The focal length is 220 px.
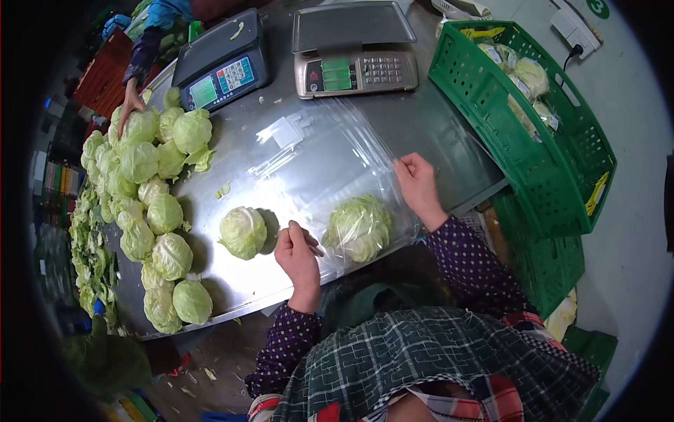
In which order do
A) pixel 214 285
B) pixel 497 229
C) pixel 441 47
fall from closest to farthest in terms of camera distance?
pixel 441 47
pixel 214 285
pixel 497 229

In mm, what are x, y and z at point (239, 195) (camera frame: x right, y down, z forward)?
(-314, -24, 527)

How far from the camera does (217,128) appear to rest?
55.1 centimetres

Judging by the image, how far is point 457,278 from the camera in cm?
33.2

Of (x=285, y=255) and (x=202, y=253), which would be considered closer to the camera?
(x=285, y=255)

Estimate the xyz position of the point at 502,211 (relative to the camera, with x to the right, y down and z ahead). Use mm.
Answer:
(587, 28, 714)

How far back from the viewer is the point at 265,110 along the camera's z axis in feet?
1.802

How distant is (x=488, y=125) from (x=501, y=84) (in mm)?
134

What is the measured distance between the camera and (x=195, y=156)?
0.512m

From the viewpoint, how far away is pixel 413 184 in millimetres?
343

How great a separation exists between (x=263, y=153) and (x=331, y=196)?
221 mm

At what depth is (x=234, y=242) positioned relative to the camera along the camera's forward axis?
40.6cm

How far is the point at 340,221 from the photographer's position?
1.311 feet

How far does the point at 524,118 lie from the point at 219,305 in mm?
1014

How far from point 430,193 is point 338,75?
40.6cm

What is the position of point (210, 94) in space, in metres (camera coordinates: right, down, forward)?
(-0.461, -0.352, 0.506)

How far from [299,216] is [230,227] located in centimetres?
17.4

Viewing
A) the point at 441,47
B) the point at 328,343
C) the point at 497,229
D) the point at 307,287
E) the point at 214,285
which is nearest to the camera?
the point at 328,343

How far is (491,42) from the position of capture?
1.472 ft

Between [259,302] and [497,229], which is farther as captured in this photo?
[497,229]

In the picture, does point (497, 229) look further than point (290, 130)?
Yes

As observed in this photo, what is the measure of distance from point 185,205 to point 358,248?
56.0cm

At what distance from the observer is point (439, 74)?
0.525 metres
